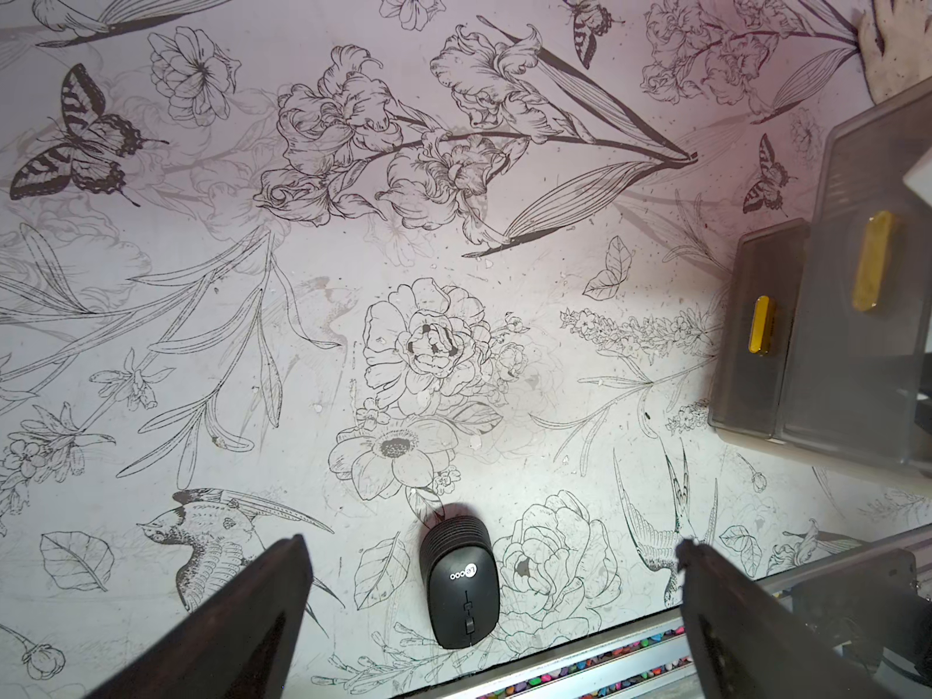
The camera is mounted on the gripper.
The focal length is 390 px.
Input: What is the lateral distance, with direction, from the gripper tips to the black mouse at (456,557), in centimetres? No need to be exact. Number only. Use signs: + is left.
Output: 3
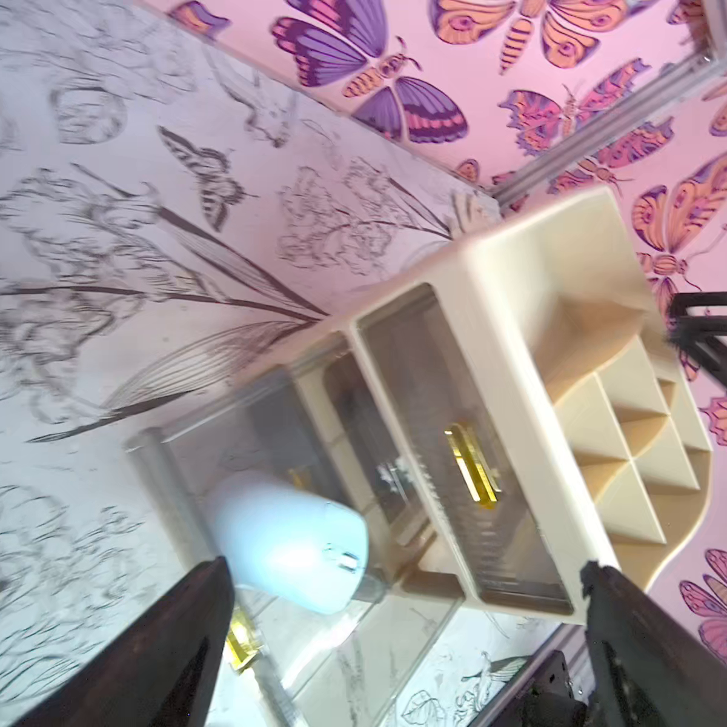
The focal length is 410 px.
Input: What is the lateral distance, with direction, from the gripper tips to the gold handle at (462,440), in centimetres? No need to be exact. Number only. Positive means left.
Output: -3
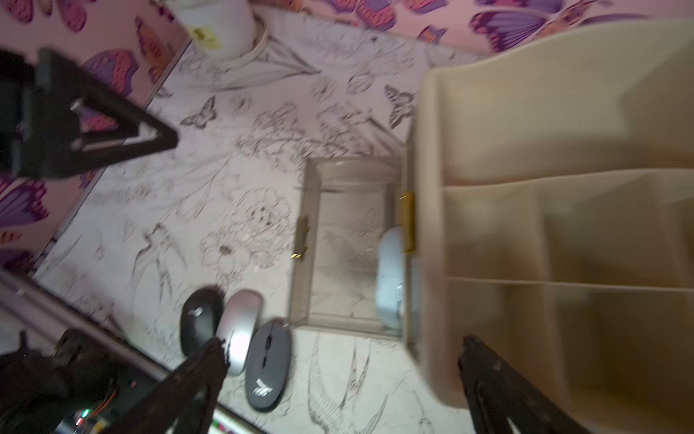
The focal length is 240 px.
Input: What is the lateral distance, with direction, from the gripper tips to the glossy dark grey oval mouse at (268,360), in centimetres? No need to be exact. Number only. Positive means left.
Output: 10
